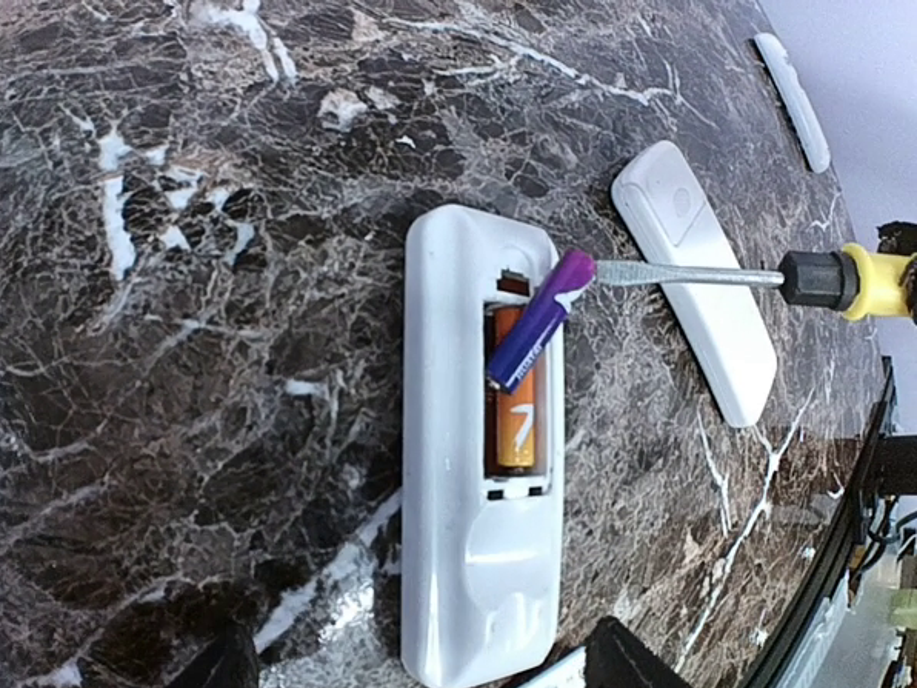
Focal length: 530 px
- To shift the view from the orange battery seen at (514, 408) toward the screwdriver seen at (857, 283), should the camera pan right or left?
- Right
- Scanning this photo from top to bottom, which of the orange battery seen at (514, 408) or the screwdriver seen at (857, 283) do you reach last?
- The orange battery
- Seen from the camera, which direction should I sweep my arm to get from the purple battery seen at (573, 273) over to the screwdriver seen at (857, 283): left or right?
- Right
